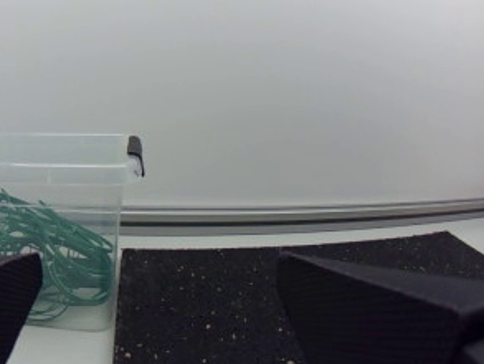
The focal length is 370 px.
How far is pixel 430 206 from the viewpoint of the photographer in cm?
75.9

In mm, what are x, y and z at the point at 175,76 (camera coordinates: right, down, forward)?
(-104, -171, 588)

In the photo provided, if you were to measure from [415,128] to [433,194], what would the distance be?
172 mm

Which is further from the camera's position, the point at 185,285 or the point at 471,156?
the point at 471,156

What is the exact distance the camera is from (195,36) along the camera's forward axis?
57.9cm

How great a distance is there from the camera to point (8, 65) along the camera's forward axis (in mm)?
504

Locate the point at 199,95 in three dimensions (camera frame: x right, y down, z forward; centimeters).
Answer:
(-6.9, -14.3, 60.6)

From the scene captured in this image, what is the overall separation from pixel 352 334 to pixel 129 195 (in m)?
0.586

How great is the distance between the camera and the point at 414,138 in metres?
0.749

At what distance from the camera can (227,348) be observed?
0.325 m

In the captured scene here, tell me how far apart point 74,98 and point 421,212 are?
0.722 m

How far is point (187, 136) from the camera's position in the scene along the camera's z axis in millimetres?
619

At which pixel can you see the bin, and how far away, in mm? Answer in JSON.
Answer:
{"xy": [17, 166], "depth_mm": 255}

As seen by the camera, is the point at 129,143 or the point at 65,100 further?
the point at 65,100

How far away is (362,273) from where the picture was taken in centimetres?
7.7

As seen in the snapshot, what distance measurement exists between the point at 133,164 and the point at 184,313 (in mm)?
171

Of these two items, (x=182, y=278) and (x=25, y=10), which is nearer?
(x=182, y=278)

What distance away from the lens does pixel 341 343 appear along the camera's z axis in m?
0.077
